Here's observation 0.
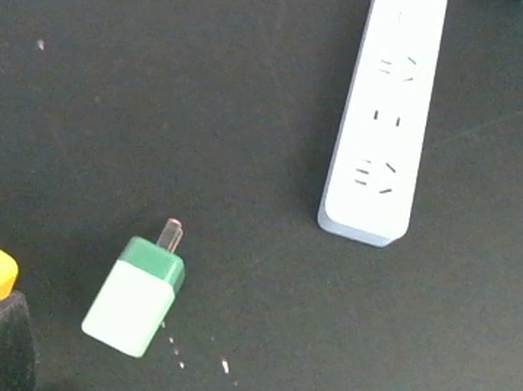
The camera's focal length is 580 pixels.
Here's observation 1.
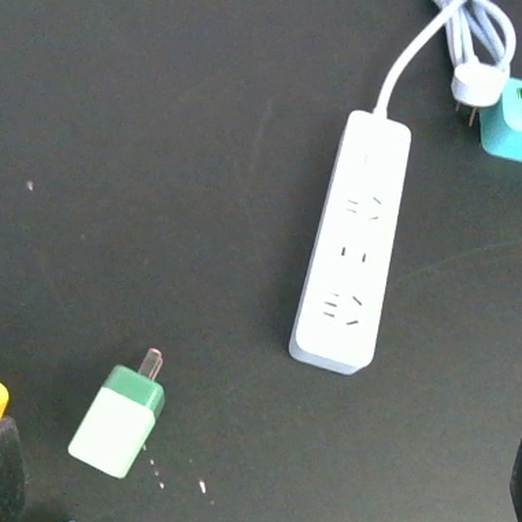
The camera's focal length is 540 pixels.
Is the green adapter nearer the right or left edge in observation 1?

left

